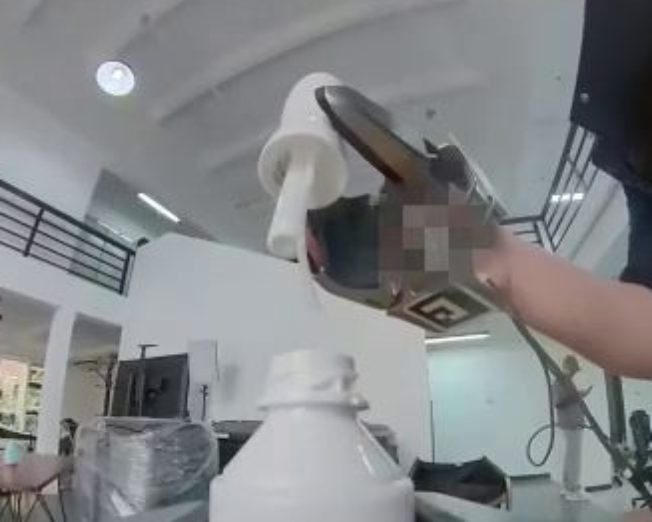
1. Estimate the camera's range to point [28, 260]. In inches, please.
Point [28, 260] sits about 135.5 inches away.
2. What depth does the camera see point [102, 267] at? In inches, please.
It's about 205.8 inches away.
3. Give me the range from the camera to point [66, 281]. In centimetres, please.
It's about 395.3 centimetres away.
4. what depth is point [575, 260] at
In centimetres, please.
It's about 358.6 centimetres away.
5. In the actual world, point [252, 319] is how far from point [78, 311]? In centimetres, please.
I get 312.9 centimetres.
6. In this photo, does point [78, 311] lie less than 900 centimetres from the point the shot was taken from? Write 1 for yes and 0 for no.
1
